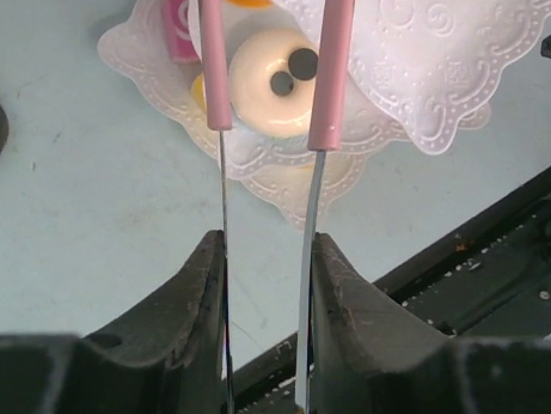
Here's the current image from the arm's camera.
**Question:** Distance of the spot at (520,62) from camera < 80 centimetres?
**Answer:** yes

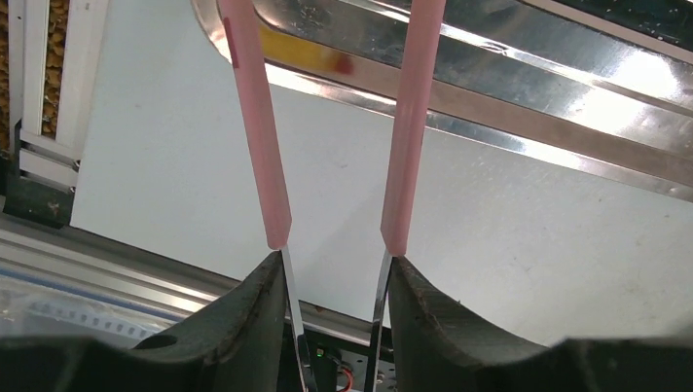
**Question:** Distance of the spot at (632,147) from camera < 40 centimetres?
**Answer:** yes

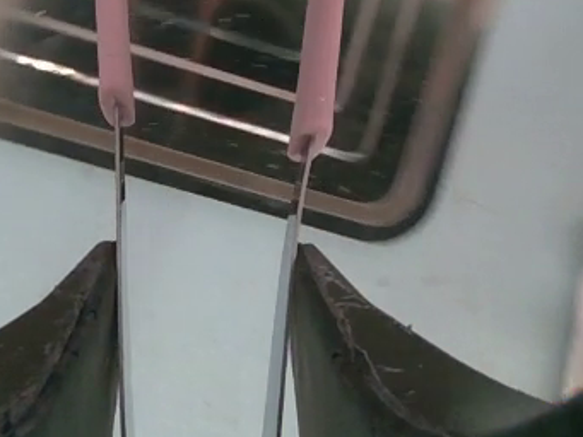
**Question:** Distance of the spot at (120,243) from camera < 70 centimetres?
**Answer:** yes

